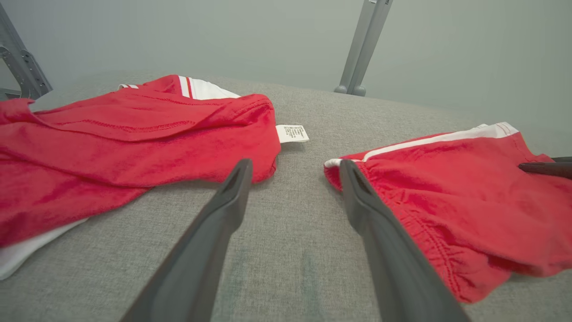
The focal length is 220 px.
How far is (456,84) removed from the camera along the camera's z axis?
0.666m

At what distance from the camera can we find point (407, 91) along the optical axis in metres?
0.696

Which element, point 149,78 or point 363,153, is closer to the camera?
point 363,153

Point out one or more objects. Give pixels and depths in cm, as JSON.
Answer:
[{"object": "back wall", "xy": [268, 36], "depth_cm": 58.8}]

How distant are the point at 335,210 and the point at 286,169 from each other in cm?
6.1

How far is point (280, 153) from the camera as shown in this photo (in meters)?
0.231

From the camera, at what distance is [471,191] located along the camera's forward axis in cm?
21.0

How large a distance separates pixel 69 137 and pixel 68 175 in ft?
0.111

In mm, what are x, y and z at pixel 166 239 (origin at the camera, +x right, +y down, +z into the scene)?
(-87, 63, 157)

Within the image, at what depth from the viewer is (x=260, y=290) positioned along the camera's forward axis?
14.3 centimetres

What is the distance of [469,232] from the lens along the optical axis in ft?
0.545

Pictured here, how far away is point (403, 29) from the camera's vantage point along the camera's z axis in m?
0.572

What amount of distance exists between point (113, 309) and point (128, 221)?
59mm

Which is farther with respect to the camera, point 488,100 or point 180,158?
point 488,100

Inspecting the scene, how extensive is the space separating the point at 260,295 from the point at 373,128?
236 mm

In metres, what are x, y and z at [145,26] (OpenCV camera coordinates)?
(-0.383, -0.346, 0.579)

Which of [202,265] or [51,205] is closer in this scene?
[202,265]

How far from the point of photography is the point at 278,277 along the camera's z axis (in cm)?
14.9
